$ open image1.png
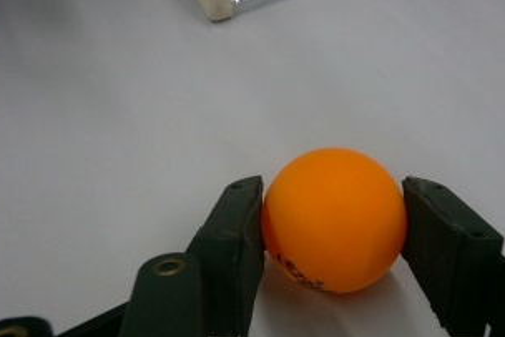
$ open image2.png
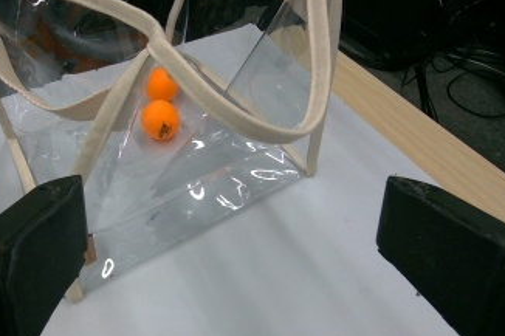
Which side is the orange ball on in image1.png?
right
